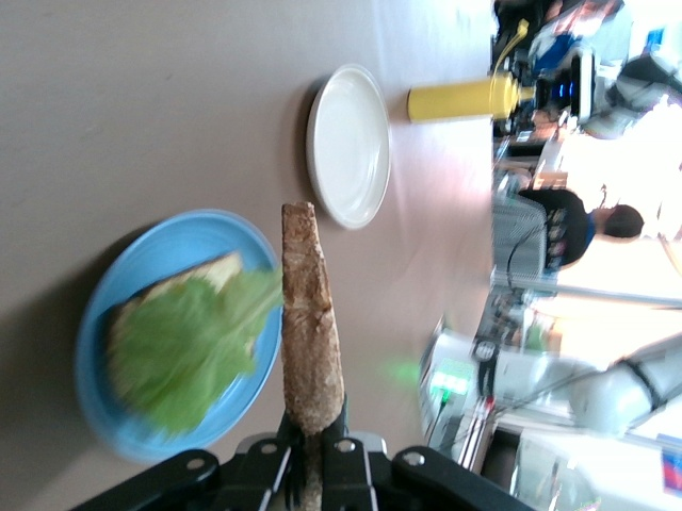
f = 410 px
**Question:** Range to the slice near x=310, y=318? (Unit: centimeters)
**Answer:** 13.9 centimeters

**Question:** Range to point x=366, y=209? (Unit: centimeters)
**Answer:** 60.0 centimeters

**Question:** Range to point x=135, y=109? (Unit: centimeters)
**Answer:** 30.2 centimeters

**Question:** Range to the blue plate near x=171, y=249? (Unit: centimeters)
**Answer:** 33.1 centimeters

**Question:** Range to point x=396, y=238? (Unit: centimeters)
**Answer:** 75.0 centimeters

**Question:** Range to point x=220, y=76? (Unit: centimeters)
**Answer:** 36.6 centimeters

